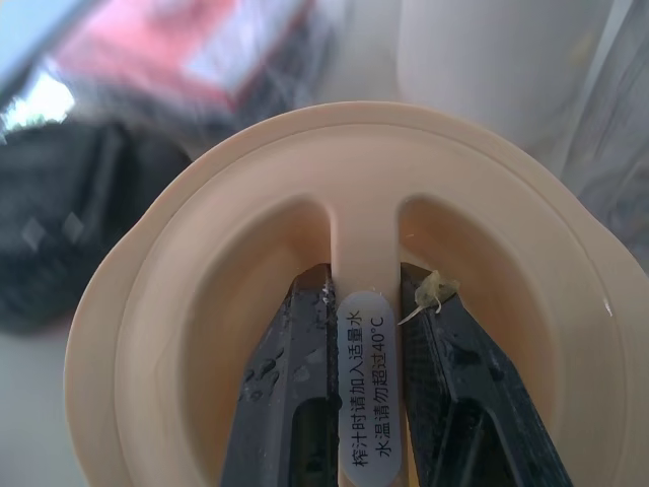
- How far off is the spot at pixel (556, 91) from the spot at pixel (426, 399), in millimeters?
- 259 millimeters.
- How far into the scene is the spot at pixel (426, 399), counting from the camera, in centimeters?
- 7 centimeters.
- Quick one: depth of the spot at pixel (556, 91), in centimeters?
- 25 centimeters.
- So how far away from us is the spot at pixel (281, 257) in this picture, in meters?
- 0.10 meters.
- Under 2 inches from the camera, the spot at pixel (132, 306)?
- Nope.
